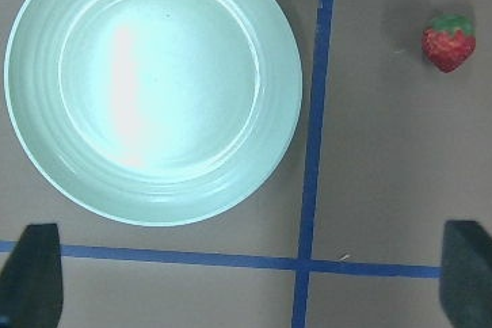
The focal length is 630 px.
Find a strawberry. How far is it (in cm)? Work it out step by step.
Pixel: (447, 37)
Endpoints: (429, 59), (468, 20)
Size in the image = sqrt((468 - 429)^2 + (59 - 20)^2) = 55 px
True size: about 3.4 cm
Distance from the camera = focal length * true size / size in the image = 630 * 3.4 / 55 = 38.9 cm
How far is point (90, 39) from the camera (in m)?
0.429
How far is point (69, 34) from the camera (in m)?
0.427
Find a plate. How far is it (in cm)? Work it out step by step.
Pixel: (153, 71)
Endpoints: (4, 79), (301, 79)
Size in the image = 301 - 4 = 297 px
True size: about 19.6 cm
Distance from the camera = focal length * true size / size in the image = 630 * 19.6 / 297 = 41.6 cm
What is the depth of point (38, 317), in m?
0.125
